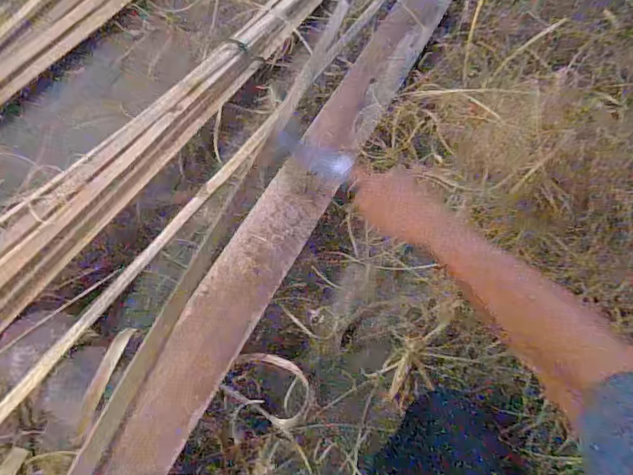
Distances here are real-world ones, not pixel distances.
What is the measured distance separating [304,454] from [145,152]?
0.432m

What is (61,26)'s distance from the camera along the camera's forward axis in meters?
0.683

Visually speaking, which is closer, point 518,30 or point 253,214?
point 253,214

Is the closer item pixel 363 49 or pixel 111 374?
pixel 111 374

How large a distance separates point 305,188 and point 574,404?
36.6 centimetres

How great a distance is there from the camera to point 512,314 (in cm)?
52.6

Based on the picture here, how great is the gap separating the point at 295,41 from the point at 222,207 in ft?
1.065

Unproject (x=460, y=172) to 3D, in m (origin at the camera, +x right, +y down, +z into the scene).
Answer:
(0.190, -0.087, 0.615)

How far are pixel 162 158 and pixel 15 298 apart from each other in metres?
0.246

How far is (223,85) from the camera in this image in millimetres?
658

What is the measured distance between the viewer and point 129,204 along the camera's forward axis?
0.572 m

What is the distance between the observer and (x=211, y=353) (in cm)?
49.0

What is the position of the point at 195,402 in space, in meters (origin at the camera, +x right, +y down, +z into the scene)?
(-0.129, 0.174, 0.473)

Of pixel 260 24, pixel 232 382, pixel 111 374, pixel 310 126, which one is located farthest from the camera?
pixel 260 24

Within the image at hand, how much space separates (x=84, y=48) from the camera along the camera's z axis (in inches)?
27.26

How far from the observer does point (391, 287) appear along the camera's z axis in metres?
0.618

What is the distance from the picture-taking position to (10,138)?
63.5 centimetres

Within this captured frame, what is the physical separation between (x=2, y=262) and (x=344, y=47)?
0.566 meters

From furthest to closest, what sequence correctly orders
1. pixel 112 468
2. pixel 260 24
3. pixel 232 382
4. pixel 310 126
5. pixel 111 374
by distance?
pixel 260 24
pixel 310 126
pixel 232 382
pixel 111 374
pixel 112 468

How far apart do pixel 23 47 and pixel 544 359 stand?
0.818 metres

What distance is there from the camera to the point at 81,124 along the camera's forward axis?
0.667 meters

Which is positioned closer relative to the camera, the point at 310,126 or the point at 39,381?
the point at 39,381

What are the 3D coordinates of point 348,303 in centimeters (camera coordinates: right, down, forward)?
(4.2, 9.0, 61.7)
